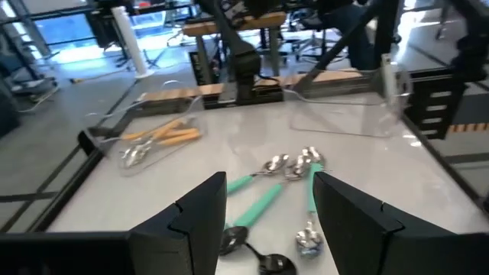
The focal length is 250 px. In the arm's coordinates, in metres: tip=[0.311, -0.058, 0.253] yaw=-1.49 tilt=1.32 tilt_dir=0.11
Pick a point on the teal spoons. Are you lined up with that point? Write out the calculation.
Teal spoons: at (263, 202)
Going straight down, the gripper lands: below the image
Error right in the image: about -0.013 m
Error up in the image: about 0.200 m
Image right, in the arm's axes = (cos(yaw), sin(yaw)) = (cos(-1.49), sin(-1.49)) = (0.081, -0.997)
Image up, in the arm's axes = (-sin(yaw), cos(yaw)) = (0.997, 0.081)
Move = error right * image right + error up * image up = -0.013 * (0.081, -0.997) + 0.200 * (0.997, 0.081) = (0.198, 0.029) m
New position = tip + move = (0.311, -0.058) + (0.198, 0.029) = (0.509, -0.029) m
Length of the move = sqrt(0.198^2 + 0.029^2) = 0.200 m
Lined up (within 0.02 m)? 0.200 >= 0.02, so no
